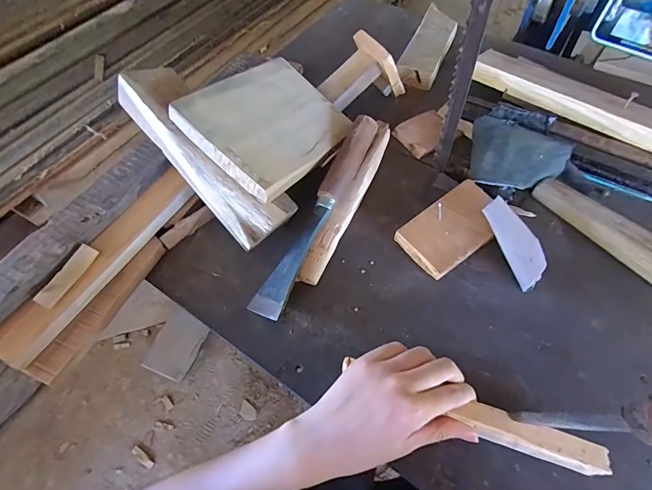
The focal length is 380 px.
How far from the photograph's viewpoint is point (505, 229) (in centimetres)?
39.2

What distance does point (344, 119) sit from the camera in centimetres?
48.2

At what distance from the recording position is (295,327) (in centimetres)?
38.2

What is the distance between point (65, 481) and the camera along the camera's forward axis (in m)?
0.961

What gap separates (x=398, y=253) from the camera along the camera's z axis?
426 mm

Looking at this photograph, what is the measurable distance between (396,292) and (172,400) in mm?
909

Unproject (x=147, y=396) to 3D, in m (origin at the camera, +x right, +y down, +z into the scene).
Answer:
(-0.493, 0.418, 1.045)

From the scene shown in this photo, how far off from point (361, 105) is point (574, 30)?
553 millimetres

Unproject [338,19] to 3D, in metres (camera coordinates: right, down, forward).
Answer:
(0.023, -0.416, 0.696)

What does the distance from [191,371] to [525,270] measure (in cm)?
98.1

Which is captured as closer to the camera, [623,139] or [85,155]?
[623,139]

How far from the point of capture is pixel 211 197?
1.339 ft

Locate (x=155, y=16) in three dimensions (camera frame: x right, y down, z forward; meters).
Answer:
(-0.575, -0.769, 1.270)

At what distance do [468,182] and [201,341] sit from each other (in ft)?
3.021

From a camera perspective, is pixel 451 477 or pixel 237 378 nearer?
pixel 451 477

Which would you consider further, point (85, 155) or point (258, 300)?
point (85, 155)

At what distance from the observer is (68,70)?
116.4 cm

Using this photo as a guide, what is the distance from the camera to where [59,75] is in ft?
3.800

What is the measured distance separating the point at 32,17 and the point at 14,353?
1215 mm

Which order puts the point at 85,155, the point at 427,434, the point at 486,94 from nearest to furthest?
the point at 427,434 → the point at 486,94 → the point at 85,155

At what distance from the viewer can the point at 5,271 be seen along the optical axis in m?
0.371

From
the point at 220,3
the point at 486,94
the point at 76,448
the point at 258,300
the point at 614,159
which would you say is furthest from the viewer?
the point at 220,3

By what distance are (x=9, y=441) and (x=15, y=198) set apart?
2.184ft
